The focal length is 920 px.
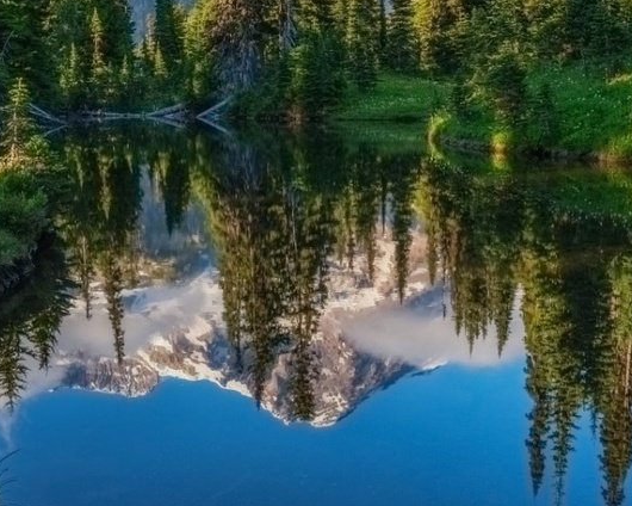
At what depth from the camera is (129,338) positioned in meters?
14.7

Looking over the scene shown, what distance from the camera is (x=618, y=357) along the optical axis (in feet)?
39.7

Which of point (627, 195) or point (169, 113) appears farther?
point (169, 113)

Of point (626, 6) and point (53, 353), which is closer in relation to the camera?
point (53, 353)

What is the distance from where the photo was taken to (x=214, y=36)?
69839 millimetres

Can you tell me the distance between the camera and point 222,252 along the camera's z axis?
2204 cm

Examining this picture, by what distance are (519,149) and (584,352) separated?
28.2m

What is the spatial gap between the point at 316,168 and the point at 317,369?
25125mm

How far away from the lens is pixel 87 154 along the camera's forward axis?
44588 mm

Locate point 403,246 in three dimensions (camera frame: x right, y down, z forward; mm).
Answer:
(2098, -152, 21467)

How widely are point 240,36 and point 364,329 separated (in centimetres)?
5497

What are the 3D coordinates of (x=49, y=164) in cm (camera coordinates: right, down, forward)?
(-700, -236, 2571)

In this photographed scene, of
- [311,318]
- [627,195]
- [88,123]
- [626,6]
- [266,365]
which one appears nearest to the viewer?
[266,365]

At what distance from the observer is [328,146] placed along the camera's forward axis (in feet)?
159

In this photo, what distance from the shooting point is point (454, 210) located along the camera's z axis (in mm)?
25622

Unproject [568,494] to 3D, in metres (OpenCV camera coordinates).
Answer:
(2.43, 2.32, 8.53)

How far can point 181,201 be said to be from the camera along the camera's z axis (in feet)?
99.1

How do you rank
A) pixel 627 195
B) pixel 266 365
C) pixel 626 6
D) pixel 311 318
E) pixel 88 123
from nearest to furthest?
pixel 266 365 → pixel 311 318 → pixel 627 195 → pixel 626 6 → pixel 88 123

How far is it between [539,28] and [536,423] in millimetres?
43289

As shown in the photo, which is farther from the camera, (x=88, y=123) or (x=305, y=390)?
(x=88, y=123)

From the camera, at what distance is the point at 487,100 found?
43207 millimetres

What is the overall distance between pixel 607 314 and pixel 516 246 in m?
5.86

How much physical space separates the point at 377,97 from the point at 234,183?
1470 inches
